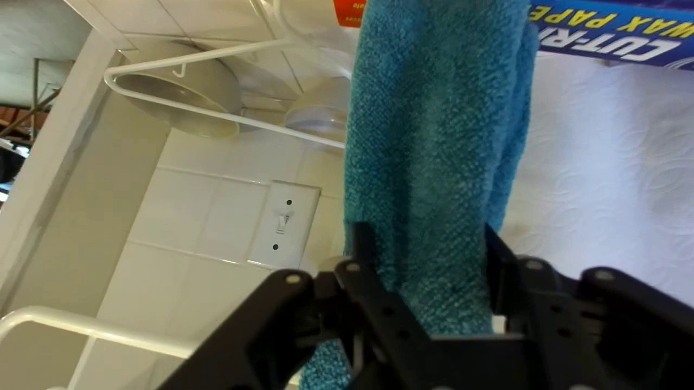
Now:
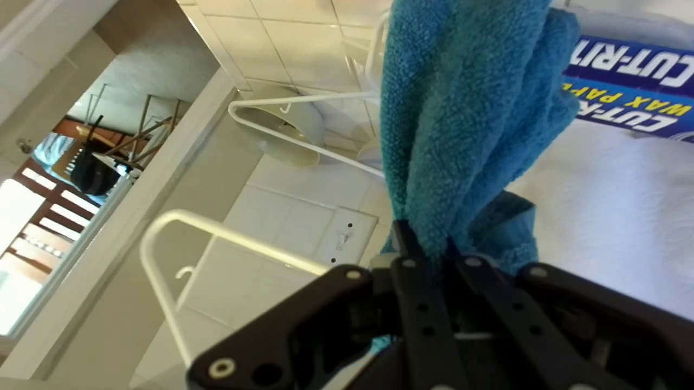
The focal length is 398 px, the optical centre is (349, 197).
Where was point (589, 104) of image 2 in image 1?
[570, 32]
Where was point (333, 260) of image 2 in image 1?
[275, 246]
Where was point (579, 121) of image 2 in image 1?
[545, 52]
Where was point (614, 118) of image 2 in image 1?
[599, 48]
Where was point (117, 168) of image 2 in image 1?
[17, 150]
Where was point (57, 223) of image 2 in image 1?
out of view
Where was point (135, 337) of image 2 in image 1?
[51, 372]
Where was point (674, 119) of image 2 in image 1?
[677, 43]
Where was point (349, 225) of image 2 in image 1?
[288, 202]
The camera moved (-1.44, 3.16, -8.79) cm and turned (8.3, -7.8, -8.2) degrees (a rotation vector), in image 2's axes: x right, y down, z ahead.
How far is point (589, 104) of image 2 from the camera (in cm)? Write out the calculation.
Same point in image 1: (570, 32)
Lens distortion: small
Corrected for the turn = (570, 32) rotated by (-8.3, 7.8, 8.2) degrees = (654, 122)
Disparity in x = 654 − 589 = 65 px
Pixels from centre = 654 − 349 = 305 px
Depth = (focal length × move right − pixels from centre × move ahead) ÷ disparity = (398 × (-1.44) − 305 × (-8.79)) ÷ 65 = (-573.12 − (-2680.95)) ÷ 65 = 2107.83 ÷ 65 = 32.4 cm
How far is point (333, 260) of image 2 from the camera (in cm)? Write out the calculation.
Same point in image 1: (275, 246)
Lens distortion: small
Corrected for the turn = (275, 246) rotated by (-8.3, 7.8, 8.2) degrees = (318, 297)
Disparity in y = 297 − 260 = 37 px
Pixels from centre = 297 − 197 = 100 px
Depth = (focal length × move down − pixels from centre × move ahead) ÷ disparity = (398 × 3.16 − 100 × (-8.79)) ÷ 37 = (1257.68 − (-879)) ÷ 37 = 2136.68 ÷ 37 = 57.7 cm
